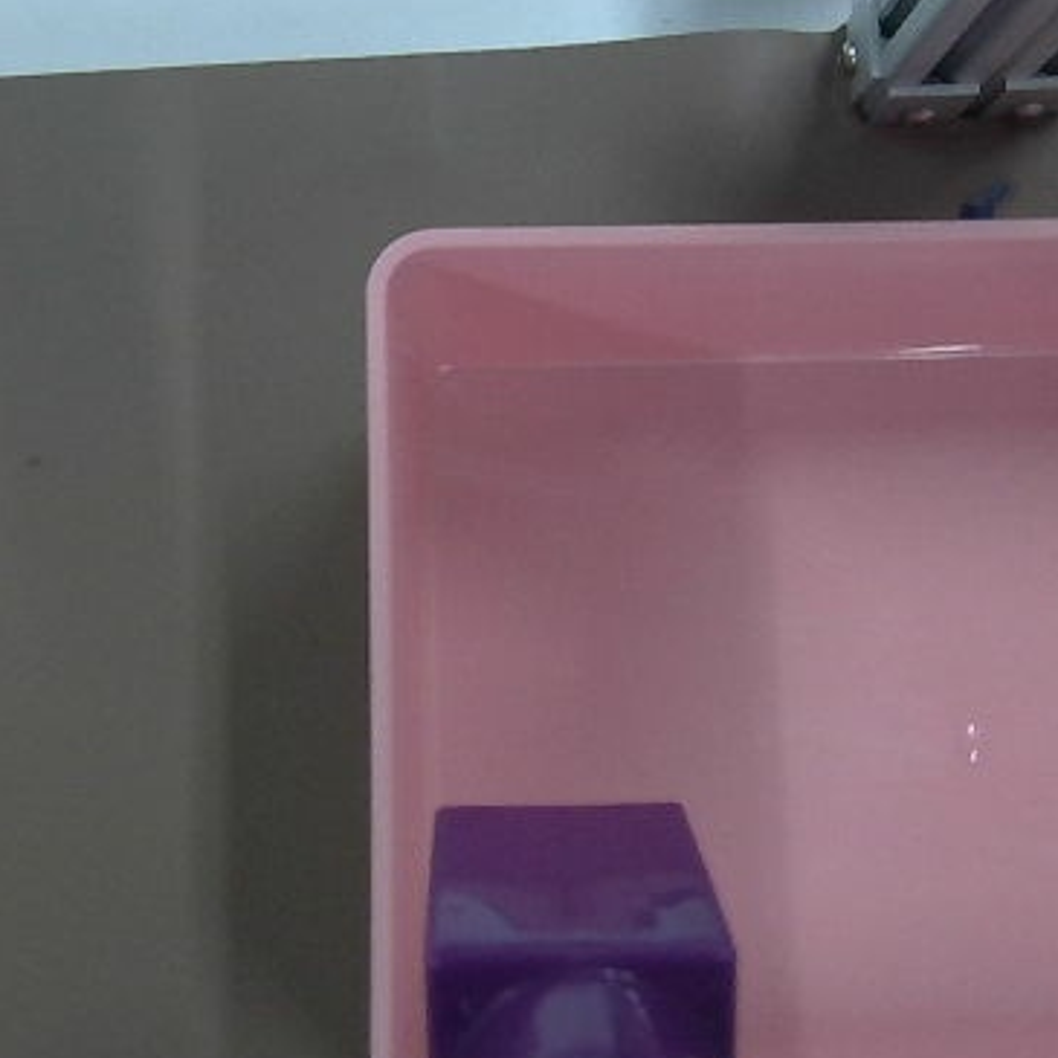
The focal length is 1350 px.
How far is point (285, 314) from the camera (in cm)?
40.0
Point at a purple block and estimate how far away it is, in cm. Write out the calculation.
Location: (581, 943)
Opposite edges: (427, 975), (734, 975)
Apparent size = 734 - 427 = 307 px
Physical size ~ 3.0 cm
Distance = focal length * physical size / apparent size = 1350 * 3.0 / 307 = 13.2 cm
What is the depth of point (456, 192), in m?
0.406
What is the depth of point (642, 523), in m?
0.394
